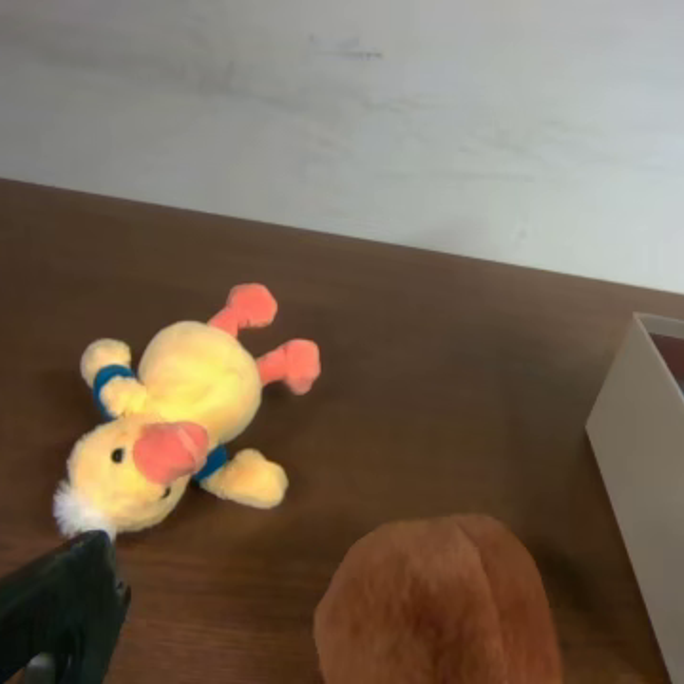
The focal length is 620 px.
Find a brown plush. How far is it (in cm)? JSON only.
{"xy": [434, 610], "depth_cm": 18.8}
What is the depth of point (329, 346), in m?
0.444
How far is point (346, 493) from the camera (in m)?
0.329
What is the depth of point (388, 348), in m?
0.457
